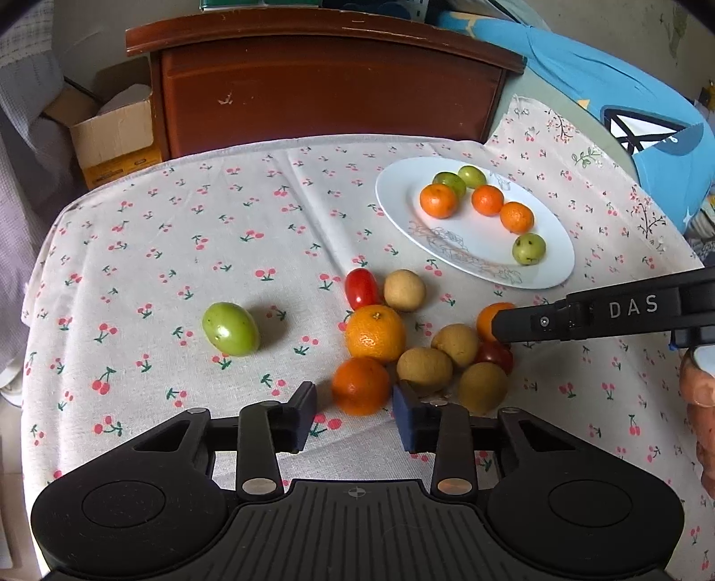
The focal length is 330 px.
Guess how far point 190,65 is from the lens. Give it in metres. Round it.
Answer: ~0.22 metres
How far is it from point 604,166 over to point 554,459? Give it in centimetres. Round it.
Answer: ~40 centimetres
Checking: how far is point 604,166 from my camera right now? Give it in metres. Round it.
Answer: ~0.30 metres
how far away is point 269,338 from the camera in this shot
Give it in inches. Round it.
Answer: ~7 inches
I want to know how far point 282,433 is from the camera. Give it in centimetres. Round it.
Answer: ~10 centimetres
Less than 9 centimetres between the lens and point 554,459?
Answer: Yes
